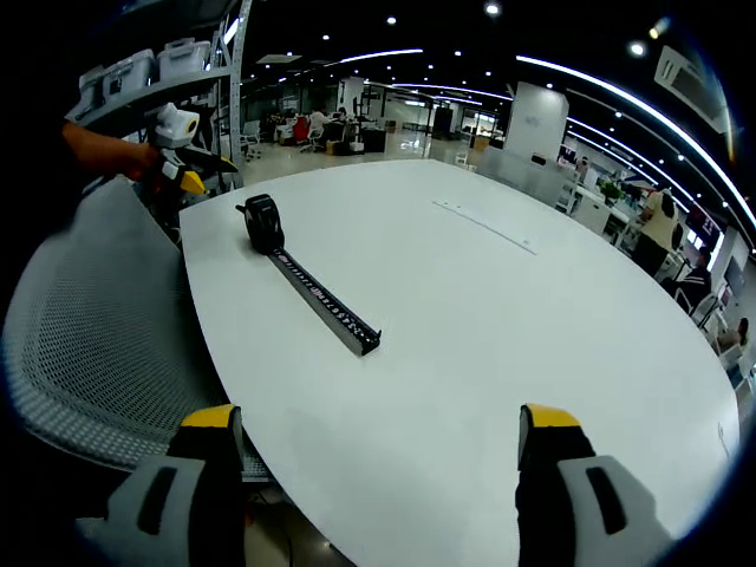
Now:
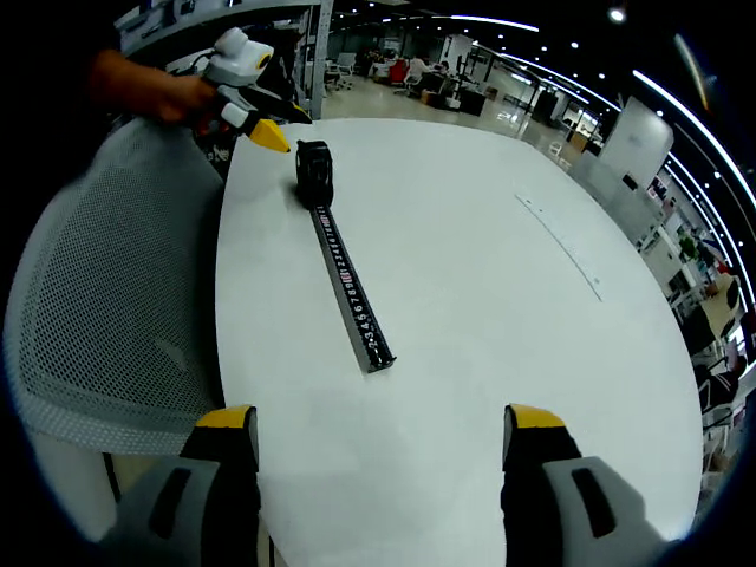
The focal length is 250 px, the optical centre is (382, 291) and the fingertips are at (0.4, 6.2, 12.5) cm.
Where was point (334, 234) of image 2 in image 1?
[295, 266]
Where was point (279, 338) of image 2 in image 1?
[274, 352]
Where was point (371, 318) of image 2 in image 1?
[348, 313]
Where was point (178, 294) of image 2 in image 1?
[168, 334]
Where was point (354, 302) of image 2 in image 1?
[331, 307]
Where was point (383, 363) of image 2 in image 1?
[372, 341]
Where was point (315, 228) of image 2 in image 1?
[277, 266]
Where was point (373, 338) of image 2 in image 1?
[356, 326]
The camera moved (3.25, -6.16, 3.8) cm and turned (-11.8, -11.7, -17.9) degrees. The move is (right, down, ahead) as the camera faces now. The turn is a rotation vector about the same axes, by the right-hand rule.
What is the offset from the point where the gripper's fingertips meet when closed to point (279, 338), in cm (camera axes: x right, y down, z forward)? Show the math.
In image 1: (274, 352)
Lens distortion: small
Corrected for the turn = (274, 352) rotated by (11.8, 11.7, 17.9) degrees = (326, 272)
Disparity in y = 272 - 338 = -66 px
Pixels from centre = 272 - 291 = -19 px
Depth = (focal length * move down - pixels from centre * move ahead) / disparity = (250 * (-6.16) - (-19) * 3.8) / (-66) = (-1540 - (-72.2)) / (-66) = -1467.8 / (-66) = 22.2 cm
Right of the camera: about -9.9 cm
Down from the camera: about 4.5 cm
From the fingertips = (right, down, depth) - fingertips = (-9.9, 4.5, 22.2) - (0.4, 6.2, 12.5) = (-10.3, -1.7, 9.7) cm
Would the fingertips close on that exact spot? no
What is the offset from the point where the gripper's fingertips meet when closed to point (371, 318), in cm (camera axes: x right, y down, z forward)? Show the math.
In image 1: (348, 313)
Lens distortion: small
Corrected for the turn = (348, 313) rotated by (11.8, 11.7, 17.9) degrees = (402, 258)
Disparity in y = 258 - 318 = -60 px
Pixels from centre = 258 - 291 = -33 px
Depth = (focal length * move down - pixels from centre * move ahead) / disparity = (250 * (-6.16) - (-33) * 3.8) / (-60) = (-1540 - (-125.4)) / (-60) = -1414.6 / (-60) = 23.6 cm
Right of the camera = (x - centre x) * depth / focal length = (371 - 382) * 23.6 / 250 = -1.0 cm
Down from the camera = (y - centre y) * depth / focal length = (318 - 291) * 23.6 / 250 = 2.5 cm
From the fingertips = (right, down, depth) - fingertips = (-1.0, 2.5, 23.6) - (0.4, 6.2, 12.5) = (-1.4, -3.7, 11.1) cm
Would the fingertips close on that exact spot? no
